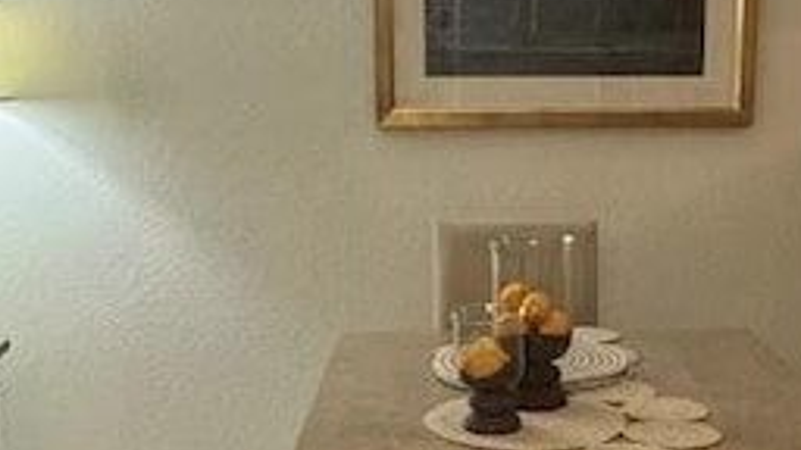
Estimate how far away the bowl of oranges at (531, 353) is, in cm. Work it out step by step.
Edge pixels: (518, 282), (557, 409)
Real size ≈ 22.9 cm
Size in the image = √((557 - 518)² + (409 - 282)²) = 133 px
Focal length ≈ 1390 px
Distance from the camera = focal length · real size / size in the image = 1390 · 22.9 / 133 = 239.3 cm
